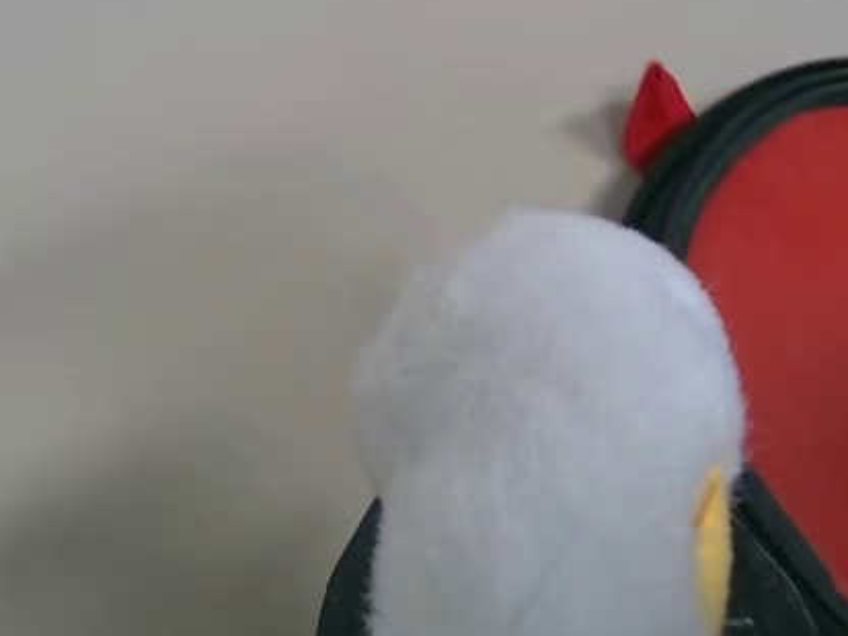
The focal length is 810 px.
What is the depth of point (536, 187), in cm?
19.2
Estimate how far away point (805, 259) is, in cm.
17.3
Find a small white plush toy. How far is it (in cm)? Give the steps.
Pixel: (551, 388)
Opposite edges: (382, 519), (725, 508)
Size in the image = sqrt((725 - 382)^2 + (519 - 508)^2) = 343 px
True size ≈ 2.9 cm
Depth = focal length * true size / size in the image = 810 * 2.9 / 343 = 6.8 cm
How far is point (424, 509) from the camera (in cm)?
6.6
